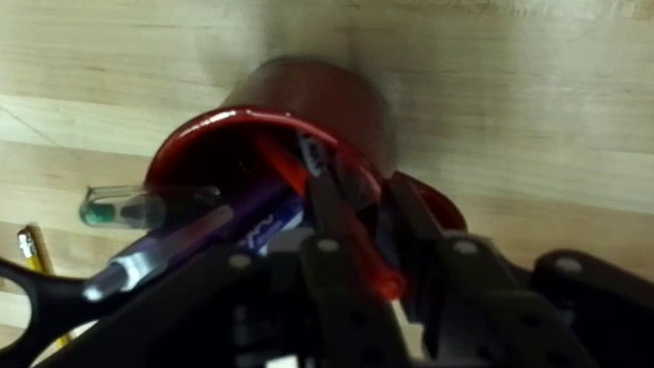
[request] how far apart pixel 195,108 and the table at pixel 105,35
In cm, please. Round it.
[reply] 5 cm.
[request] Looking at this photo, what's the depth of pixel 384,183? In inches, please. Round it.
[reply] 7 in.
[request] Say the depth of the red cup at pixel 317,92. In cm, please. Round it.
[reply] 22 cm.
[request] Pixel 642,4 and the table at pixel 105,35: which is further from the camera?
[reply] The table at pixel 105,35.
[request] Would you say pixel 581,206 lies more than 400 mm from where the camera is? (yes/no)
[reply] No.
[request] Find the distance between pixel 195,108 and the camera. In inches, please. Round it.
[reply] 11 in.
